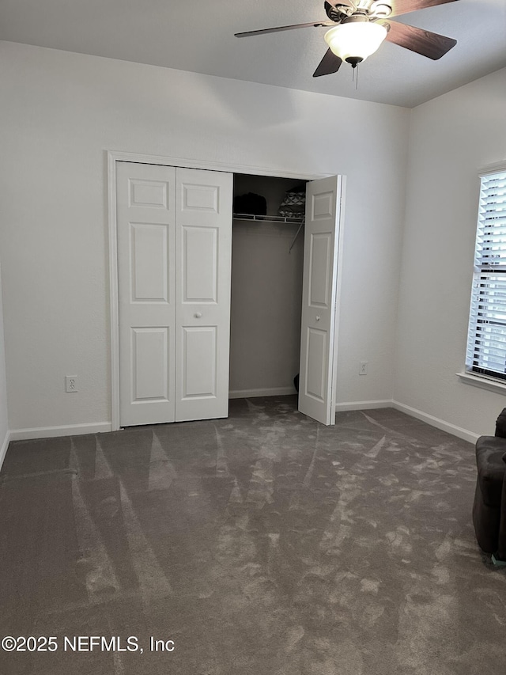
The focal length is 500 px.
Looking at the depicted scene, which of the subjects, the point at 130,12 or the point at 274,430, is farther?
the point at 274,430

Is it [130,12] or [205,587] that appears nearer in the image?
[205,587]

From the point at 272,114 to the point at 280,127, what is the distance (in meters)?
0.12

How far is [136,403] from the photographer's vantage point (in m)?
4.04

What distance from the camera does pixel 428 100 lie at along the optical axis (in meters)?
4.31

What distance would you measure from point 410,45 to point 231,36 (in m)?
1.26

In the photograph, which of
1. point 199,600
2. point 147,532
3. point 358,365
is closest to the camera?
point 199,600

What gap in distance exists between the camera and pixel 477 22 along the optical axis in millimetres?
2869

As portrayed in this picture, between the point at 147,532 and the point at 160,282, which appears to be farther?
the point at 160,282

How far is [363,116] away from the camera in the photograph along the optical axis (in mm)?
4426

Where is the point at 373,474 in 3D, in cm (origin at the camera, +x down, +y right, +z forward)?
(89, 79, 324)

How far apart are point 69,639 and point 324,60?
2930 millimetres

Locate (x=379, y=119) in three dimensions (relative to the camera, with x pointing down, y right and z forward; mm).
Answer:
(-1964, 1146, 4488)

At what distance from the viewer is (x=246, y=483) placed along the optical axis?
3061 mm

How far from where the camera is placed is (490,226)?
12.3 ft

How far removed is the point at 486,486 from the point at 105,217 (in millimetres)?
3072

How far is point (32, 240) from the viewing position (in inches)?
141

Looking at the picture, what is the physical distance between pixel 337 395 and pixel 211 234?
1.88 metres

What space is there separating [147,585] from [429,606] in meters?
1.15

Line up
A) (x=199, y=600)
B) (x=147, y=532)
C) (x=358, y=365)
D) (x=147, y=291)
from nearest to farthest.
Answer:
(x=199, y=600) < (x=147, y=532) < (x=147, y=291) < (x=358, y=365)

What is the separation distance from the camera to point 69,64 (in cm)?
353

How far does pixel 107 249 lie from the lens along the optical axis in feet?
12.4

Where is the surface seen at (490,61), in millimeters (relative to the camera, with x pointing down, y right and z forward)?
(-1907, 1642, 3434)
